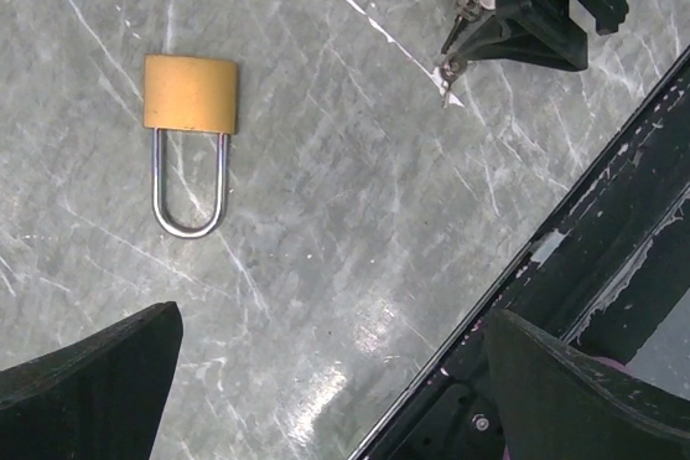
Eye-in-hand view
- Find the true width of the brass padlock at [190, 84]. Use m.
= 0.048
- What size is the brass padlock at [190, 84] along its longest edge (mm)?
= 113
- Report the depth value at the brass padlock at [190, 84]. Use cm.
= 33.0
